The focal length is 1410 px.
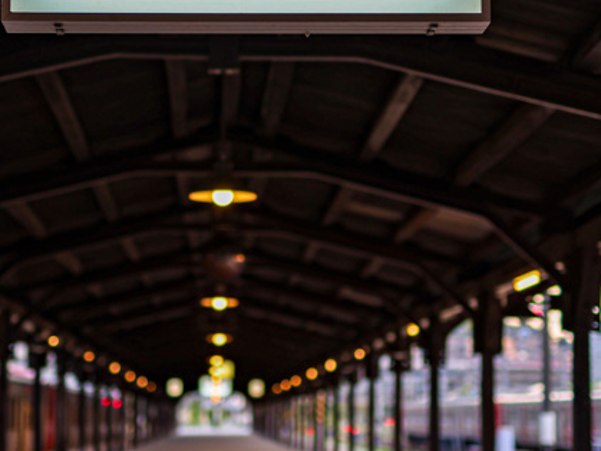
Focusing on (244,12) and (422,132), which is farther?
(422,132)

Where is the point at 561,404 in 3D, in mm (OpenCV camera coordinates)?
(7015, 4802, 38247)

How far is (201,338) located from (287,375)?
356 inches

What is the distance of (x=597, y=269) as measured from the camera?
13.9m

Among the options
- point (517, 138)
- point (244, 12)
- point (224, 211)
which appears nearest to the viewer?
point (244, 12)

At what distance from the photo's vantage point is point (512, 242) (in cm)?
1401

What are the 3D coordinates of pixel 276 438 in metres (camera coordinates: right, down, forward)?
(-1.24, 10.73, 71.16)

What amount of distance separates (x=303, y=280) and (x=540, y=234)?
41.9 feet

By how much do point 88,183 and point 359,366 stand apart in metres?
21.2

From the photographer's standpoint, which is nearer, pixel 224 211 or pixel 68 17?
pixel 68 17

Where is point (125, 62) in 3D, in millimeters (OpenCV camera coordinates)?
(-1453, -1352, 11634)

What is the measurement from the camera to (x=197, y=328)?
40340mm

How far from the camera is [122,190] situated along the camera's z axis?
59.1 ft

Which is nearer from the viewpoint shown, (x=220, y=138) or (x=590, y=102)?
(x=590, y=102)

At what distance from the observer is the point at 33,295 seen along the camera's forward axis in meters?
24.3

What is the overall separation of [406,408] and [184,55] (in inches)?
2162

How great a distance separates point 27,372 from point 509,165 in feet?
93.7

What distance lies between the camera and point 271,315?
3306 centimetres

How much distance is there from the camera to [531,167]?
1374 centimetres

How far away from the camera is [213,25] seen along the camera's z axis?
4.53 metres

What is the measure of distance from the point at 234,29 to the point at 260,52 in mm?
5016

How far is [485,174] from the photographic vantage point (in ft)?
47.5

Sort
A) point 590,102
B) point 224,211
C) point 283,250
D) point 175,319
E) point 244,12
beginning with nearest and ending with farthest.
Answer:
point 244,12, point 590,102, point 224,211, point 283,250, point 175,319
